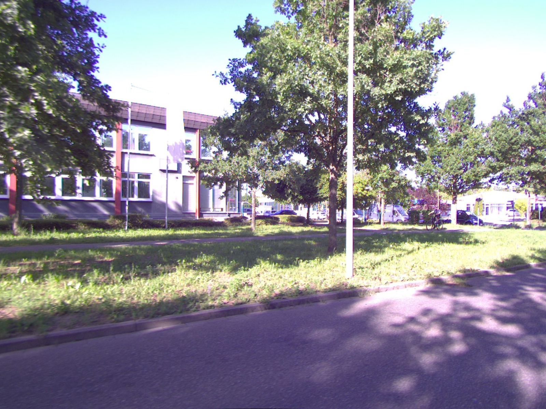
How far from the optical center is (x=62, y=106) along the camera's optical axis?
192 inches

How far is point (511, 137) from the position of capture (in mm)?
23201

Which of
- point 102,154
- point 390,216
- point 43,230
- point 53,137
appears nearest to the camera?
point 53,137

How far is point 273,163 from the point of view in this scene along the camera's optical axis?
20603mm

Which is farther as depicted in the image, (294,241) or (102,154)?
(294,241)

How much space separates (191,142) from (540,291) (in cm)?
2400

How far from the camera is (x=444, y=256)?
10.1m

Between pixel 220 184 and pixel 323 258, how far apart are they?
1562 cm

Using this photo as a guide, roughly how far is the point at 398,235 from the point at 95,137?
13.9 m

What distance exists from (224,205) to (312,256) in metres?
19.3

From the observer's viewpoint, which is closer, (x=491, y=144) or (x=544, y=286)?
(x=544, y=286)

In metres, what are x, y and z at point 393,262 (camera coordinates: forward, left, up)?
(8.59, -3.04, -1.41)

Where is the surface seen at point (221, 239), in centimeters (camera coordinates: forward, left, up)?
(1343, 209, -137)

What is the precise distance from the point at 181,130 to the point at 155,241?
27.2 feet

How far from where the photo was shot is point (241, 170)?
19.9 meters

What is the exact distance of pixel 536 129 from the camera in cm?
2266

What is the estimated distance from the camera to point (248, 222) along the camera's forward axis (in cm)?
2444

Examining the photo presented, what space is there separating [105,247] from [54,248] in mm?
1455

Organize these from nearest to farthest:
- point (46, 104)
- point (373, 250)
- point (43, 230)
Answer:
point (46, 104)
point (373, 250)
point (43, 230)

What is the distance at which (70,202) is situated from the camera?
71.5 ft

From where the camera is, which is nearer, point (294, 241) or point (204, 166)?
point (294, 241)

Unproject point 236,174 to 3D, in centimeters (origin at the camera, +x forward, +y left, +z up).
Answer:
(2124, 230, 181)

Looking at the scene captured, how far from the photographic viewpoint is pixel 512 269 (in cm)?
943
